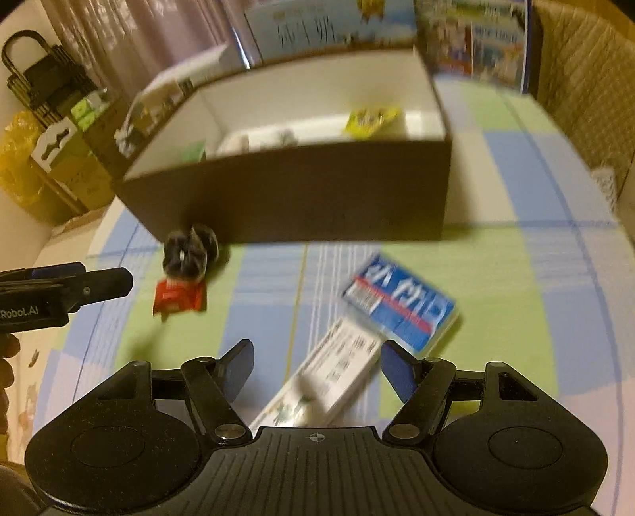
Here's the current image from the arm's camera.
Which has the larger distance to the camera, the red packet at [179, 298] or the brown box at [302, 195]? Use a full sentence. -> Of the red packet at [179, 298] and the brown box at [302, 195], the camera is farther from the red packet.
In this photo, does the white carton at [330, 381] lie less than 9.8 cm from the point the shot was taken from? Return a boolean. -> false
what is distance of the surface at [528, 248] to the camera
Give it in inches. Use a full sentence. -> Looking through the camera, the surface at [528, 248] is about 9.2 in away.
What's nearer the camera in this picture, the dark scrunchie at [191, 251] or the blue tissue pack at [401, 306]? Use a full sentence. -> From the camera's viewpoint, the closer of the dark scrunchie at [191, 251] and the blue tissue pack at [401, 306] is the blue tissue pack.
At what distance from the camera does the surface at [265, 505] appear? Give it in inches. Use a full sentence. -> The range from the camera to the surface at [265, 505] is 1.5 in.
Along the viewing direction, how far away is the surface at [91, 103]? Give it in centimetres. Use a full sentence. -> Measured from the camera, the surface at [91, 103] is 89.8 cm away.
